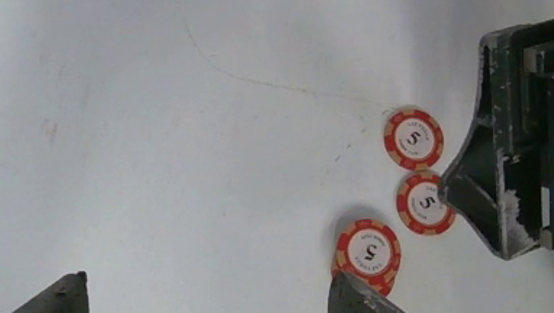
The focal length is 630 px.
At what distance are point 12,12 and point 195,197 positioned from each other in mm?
156

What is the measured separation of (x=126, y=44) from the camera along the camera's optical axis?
378 mm

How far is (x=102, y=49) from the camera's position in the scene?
14.71 inches

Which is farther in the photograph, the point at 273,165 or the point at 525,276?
the point at 525,276

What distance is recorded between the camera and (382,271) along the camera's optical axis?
374mm

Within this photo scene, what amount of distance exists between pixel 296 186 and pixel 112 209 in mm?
111

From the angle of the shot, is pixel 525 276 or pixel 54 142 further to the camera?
pixel 525 276

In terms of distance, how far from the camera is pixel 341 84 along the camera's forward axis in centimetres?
40.8

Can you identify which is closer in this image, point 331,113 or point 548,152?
point 548,152

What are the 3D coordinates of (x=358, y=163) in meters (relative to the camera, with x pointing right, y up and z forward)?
(0.050, -0.005, 0.397)

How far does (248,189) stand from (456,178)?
0.117 metres

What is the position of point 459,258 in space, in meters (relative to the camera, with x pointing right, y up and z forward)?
(0.112, -0.064, 0.399)

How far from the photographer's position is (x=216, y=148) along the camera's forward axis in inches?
14.81

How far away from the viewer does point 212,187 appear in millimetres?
369

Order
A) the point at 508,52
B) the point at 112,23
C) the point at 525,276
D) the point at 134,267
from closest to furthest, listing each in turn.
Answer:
the point at 508,52
the point at 134,267
the point at 112,23
the point at 525,276

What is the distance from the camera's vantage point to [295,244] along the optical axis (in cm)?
37.4

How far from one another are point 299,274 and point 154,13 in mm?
182

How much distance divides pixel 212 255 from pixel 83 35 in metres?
0.153

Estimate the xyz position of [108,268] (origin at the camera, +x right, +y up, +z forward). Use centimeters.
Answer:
(-9.6, -6.3, 34.2)

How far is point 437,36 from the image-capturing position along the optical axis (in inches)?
17.09

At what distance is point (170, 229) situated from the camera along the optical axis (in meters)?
0.357

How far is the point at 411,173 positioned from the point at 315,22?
114 mm

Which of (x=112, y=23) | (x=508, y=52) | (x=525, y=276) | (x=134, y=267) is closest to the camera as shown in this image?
(x=508, y=52)
